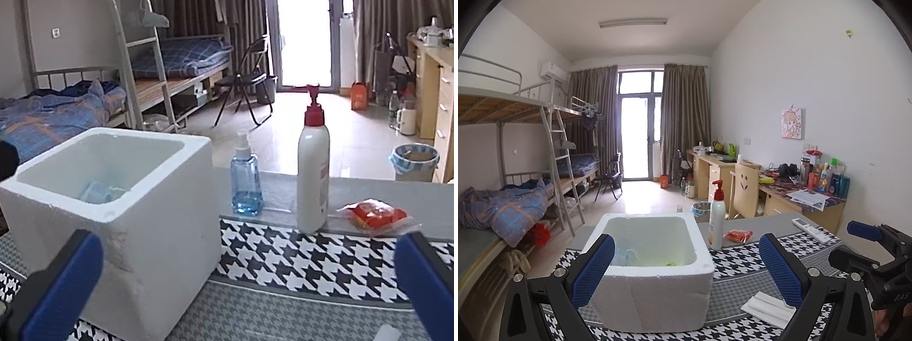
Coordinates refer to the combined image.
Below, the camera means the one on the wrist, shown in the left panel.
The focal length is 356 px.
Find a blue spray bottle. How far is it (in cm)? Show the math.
Position in the image: (245, 181)
Edges: (243, 131), (247, 216)
Size in the image = √((247 − 243)² + (216 − 131)²) = 85 px
Physical size ≈ 12.9 cm
Depth = focal length × physical size / size in the image = 356 × 12.9 / 85 = 54.0 cm
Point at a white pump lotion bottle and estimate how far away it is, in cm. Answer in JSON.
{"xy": [314, 166], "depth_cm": 43.4}
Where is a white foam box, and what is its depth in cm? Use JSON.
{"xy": [126, 230], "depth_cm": 24.9}
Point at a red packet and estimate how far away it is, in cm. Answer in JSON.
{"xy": [374, 215], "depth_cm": 45.0}
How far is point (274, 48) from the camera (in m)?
4.06
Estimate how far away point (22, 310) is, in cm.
6.4
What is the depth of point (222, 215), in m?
0.53
